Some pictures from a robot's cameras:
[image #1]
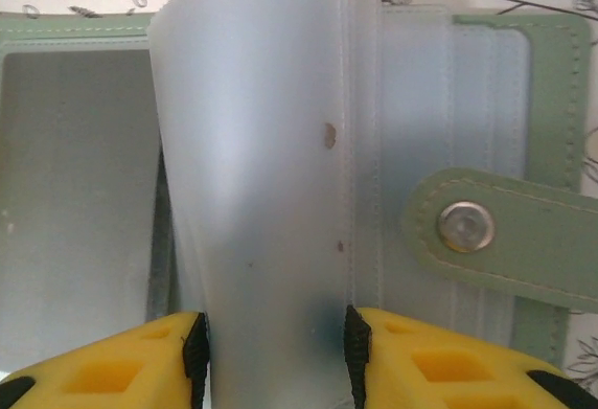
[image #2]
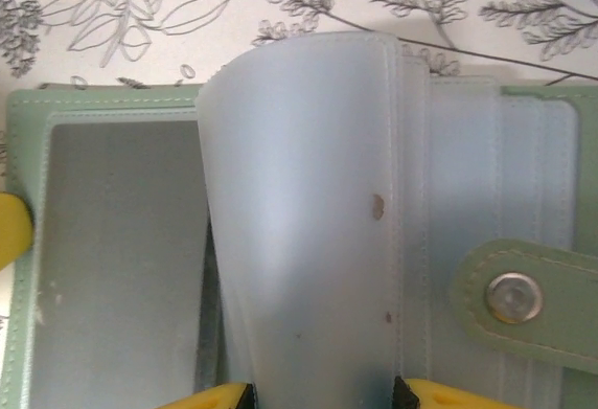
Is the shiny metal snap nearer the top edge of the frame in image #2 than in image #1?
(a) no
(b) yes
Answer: (a)
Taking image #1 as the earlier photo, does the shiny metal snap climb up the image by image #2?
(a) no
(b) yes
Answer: (a)
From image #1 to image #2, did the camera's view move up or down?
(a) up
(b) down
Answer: (a)
